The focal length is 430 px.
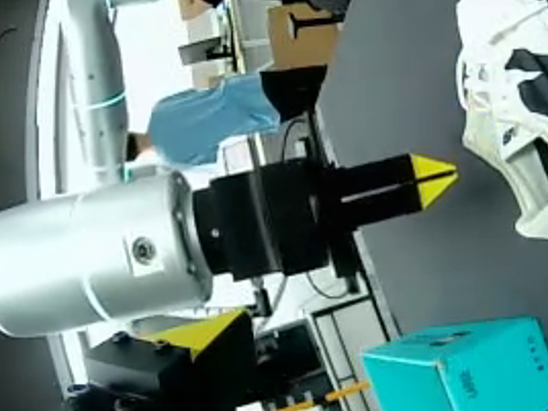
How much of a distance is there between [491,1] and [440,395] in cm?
78.4

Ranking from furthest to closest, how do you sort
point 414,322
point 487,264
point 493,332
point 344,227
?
point 414,322, point 487,264, point 493,332, point 344,227

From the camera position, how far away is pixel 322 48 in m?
2.964

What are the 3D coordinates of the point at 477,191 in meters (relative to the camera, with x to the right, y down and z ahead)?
(0.279, -0.017, 0.548)

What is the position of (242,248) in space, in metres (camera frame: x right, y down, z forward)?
(-0.021, 0.028, 0.281)

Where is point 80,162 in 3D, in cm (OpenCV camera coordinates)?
(-172.9, -31.3, 352.8)

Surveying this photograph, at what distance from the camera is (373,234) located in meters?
1.028

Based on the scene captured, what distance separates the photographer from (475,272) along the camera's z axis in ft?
1.985

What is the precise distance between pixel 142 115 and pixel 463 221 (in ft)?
11.385

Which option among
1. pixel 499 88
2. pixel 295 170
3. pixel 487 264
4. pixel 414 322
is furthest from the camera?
pixel 414 322

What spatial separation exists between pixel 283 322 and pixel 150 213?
312.6 centimetres

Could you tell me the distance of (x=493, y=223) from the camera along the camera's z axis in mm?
530

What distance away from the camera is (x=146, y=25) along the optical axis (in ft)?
12.839

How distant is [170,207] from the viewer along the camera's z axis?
273 mm

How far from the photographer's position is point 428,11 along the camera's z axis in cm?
55.4

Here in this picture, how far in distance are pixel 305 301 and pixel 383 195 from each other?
10.229 ft

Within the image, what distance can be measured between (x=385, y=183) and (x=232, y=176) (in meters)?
0.110

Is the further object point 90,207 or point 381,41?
point 381,41

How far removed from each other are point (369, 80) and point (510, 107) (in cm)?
54.1

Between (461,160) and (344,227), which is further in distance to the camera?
(461,160)

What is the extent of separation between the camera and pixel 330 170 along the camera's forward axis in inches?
11.95

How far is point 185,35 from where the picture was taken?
389.4 centimetres

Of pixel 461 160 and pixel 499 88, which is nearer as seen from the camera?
pixel 499 88
